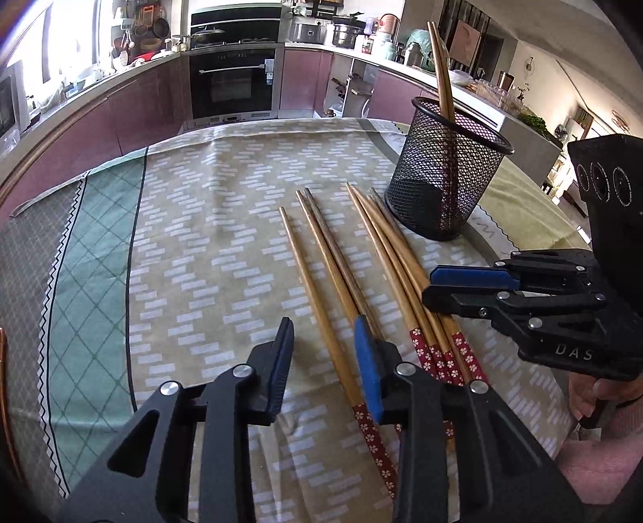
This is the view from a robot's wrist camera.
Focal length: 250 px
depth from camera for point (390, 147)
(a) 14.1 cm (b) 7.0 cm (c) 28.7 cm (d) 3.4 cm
(c)
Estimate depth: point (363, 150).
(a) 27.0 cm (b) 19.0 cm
(a)
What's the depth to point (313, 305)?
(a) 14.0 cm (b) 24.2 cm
(a)
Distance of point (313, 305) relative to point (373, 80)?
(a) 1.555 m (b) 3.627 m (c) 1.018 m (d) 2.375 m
(a)
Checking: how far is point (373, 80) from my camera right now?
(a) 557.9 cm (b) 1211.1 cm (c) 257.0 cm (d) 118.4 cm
(d)
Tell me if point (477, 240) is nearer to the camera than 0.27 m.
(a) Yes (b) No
(a)
